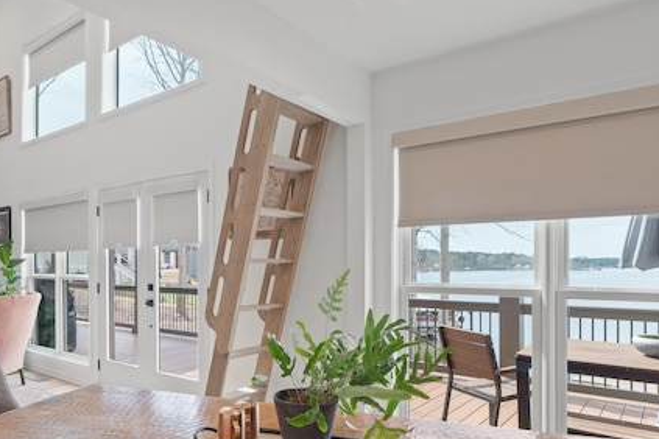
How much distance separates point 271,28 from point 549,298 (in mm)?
2001

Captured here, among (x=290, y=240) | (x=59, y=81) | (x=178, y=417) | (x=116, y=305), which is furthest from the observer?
(x=59, y=81)

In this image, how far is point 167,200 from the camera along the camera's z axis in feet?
13.5

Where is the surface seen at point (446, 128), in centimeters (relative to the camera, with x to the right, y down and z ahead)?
(65, -51, 294)

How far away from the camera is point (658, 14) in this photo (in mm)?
2511

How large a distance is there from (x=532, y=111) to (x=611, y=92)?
0.34 meters

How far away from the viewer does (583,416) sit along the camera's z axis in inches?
105

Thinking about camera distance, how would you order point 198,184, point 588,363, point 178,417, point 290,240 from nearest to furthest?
1. point 178,417
2. point 588,363
3. point 290,240
4. point 198,184

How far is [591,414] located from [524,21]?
2061 millimetres

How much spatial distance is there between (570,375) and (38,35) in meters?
6.32

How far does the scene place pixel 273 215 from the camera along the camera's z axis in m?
2.91

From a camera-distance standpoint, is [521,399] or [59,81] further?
[59,81]

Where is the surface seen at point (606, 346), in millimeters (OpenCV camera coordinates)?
(1423, 673, 2667)

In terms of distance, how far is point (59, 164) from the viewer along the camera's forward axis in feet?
16.7

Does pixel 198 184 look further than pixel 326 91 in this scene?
Yes

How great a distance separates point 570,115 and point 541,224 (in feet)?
1.86

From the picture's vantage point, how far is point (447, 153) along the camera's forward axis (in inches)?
116

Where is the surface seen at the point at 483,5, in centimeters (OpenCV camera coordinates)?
(70, -99, 247)

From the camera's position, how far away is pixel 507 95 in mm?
2803

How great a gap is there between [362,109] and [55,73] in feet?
13.7

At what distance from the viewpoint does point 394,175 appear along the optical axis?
3086 millimetres

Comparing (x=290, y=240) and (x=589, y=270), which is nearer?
(x=589, y=270)

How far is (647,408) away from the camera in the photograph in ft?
8.61
